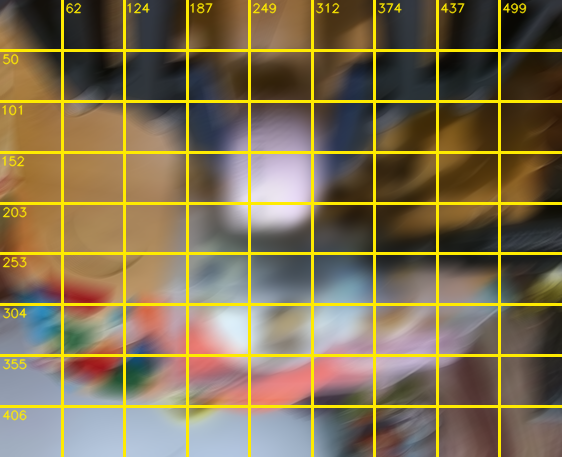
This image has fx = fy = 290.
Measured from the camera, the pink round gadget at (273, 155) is 9.9 cm away.
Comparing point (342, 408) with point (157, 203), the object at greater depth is point (342, 408).
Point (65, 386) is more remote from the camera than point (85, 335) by 62.1 cm.
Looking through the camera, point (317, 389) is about 25.4 cm away.
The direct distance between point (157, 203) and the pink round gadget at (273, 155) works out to 11.5 cm.
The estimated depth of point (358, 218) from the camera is 20.8 cm.
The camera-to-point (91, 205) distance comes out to 17.2 cm.
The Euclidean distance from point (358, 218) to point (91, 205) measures 19.4 cm.
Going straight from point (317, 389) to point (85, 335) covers 57.5 cm.
